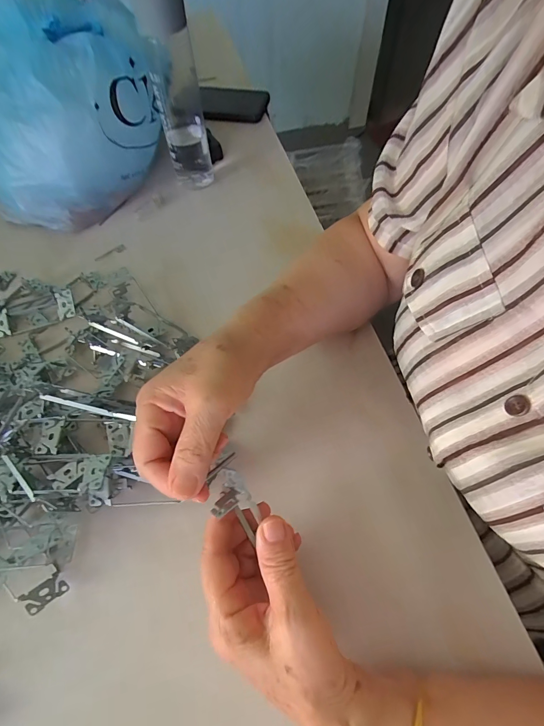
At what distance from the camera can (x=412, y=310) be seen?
0.885ft

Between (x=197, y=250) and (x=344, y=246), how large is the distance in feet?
0.85

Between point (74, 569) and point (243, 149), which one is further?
point (243, 149)

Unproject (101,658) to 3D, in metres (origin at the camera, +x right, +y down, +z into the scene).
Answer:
(-0.140, 0.244, 0.243)

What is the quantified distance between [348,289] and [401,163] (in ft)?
0.33

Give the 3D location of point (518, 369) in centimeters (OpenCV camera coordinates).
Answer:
(14.9, 0.8, 22.2)

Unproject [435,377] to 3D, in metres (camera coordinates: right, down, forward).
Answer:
(0.115, 0.014, 0.254)

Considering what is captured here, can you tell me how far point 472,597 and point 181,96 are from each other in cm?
78.3

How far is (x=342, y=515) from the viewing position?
0.998 ft

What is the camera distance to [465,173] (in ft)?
0.83

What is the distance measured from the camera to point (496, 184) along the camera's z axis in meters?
0.23

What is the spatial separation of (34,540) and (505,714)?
1.146 feet

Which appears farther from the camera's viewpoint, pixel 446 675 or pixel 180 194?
pixel 180 194

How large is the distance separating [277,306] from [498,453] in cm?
19.1

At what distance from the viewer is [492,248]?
8.93 inches

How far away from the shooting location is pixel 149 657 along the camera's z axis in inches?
9.64

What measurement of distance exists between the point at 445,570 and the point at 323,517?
113mm

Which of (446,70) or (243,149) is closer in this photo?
(446,70)

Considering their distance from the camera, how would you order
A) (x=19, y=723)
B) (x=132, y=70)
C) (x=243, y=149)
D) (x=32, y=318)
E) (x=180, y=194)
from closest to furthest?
1. (x=19, y=723)
2. (x=32, y=318)
3. (x=132, y=70)
4. (x=180, y=194)
5. (x=243, y=149)

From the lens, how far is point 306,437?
340 millimetres

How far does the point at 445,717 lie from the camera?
183mm

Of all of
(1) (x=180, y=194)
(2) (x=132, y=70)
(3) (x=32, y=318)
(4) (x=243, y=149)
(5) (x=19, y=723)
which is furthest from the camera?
(4) (x=243, y=149)

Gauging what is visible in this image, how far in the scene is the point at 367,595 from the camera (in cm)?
26.9
